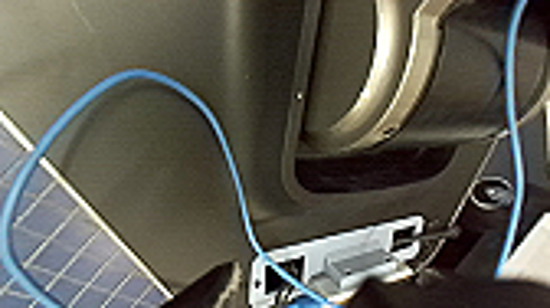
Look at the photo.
From where the picture was taken, the spot at (x=152, y=60) is about 0.17 meters away.
In terms of distance to the camera, between the spot at (x=103, y=211) and the spot at (x=243, y=237) the larger belongs to the spot at (x=243, y=237).
As the crow flies, the spot at (x=410, y=135) to the spot at (x=243, y=237) is 0.14 meters.
Between the spot at (x=410, y=135) and the spot at (x=270, y=283), the lens is nearest to the spot at (x=410, y=135).
The distance between the lens and the spot at (x=368, y=165) is 0.30 meters.
